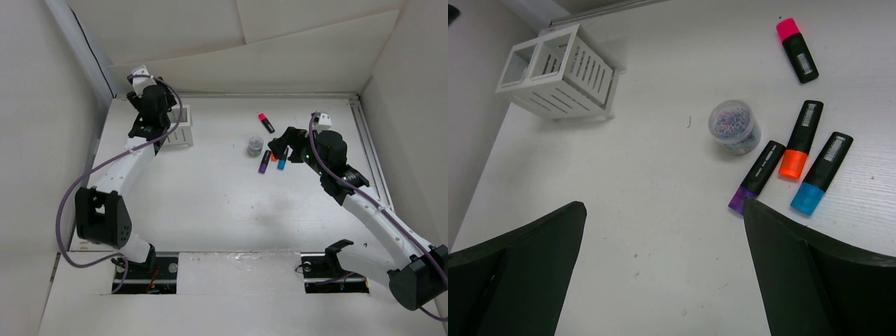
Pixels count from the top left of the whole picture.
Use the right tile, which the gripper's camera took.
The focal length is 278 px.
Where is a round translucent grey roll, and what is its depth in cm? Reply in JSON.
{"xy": [734, 126], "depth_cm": 35.2}
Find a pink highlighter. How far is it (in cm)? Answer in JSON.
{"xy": [797, 49], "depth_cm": 37.7}
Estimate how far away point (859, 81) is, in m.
0.341
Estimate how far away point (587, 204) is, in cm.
49.7
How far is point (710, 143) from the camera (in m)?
0.415
